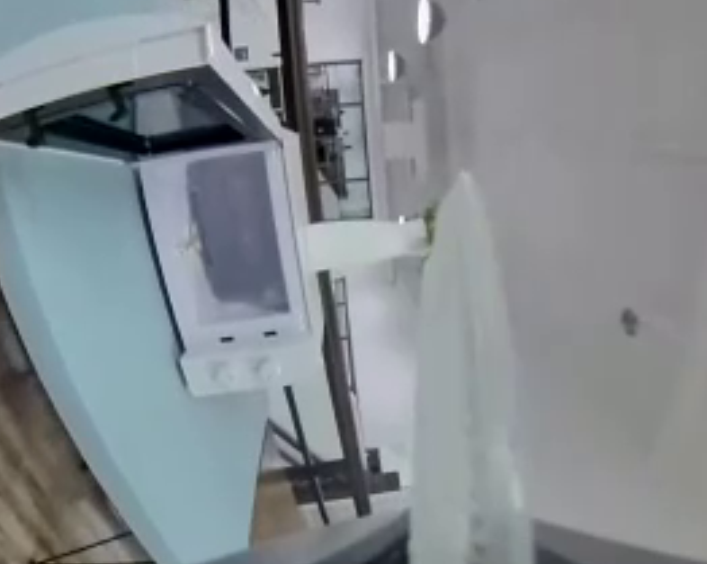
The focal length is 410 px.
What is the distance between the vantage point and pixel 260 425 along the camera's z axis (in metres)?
1.188

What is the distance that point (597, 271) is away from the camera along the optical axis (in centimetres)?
330.6

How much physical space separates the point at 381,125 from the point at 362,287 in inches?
115.94

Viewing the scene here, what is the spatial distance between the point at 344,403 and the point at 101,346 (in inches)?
46.30

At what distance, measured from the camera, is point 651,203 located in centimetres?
262.2

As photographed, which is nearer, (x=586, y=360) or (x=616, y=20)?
(x=616, y=20)

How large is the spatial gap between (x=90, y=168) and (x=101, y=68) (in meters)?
0.292

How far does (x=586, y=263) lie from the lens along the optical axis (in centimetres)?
343.7

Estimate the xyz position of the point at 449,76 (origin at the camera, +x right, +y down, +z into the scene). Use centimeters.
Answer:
(123.7, -286.2, 524.3)

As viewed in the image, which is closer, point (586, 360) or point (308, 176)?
point (308, 176)

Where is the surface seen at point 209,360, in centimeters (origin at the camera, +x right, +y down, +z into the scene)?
(-25.1, 13.1, 69.2)

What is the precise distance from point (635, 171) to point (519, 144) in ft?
5.219

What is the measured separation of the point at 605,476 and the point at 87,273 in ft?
13.689

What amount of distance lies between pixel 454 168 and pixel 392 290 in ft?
8.684

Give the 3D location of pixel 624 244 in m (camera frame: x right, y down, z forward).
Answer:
(2.255, -0.359, 2.946)

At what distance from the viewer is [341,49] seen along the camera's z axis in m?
6.712

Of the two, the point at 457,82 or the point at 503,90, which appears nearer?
the point at 503,90

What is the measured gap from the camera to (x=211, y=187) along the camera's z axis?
0.641m

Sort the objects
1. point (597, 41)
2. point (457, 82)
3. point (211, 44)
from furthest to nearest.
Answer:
point (457, 82), point (597, 41), point (211, 44)

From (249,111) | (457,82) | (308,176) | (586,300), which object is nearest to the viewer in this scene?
(249,111)

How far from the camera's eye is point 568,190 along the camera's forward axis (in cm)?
354.4

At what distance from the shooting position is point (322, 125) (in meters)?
7.244

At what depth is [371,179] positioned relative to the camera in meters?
7.587
